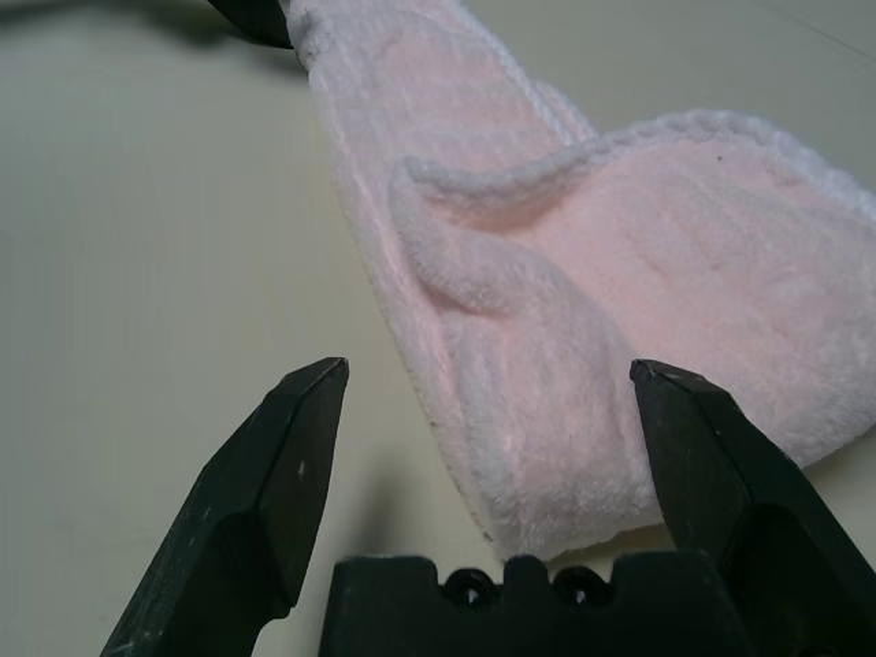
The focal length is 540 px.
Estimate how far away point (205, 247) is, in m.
0.21
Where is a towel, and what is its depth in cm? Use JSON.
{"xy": [674, 205], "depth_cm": 16.4}
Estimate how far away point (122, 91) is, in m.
0.28
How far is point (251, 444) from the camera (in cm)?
8.8
